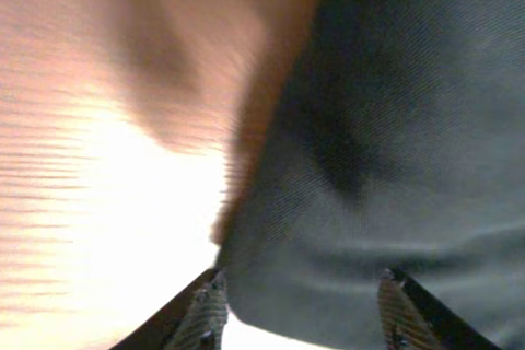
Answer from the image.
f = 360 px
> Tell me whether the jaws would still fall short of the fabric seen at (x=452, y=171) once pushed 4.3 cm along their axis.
Yes.
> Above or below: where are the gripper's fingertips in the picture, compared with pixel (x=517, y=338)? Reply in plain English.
In the picture, the gripper's fingertips are above pixel (x=517, y=338).
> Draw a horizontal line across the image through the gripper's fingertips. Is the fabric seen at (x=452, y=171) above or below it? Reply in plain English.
In the image, the fabric seen at (x=452, y=171) is above the gripper's fingertips.
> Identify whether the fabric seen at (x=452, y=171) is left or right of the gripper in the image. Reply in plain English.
For the fabric seen at (x=452, y=171), it's right.
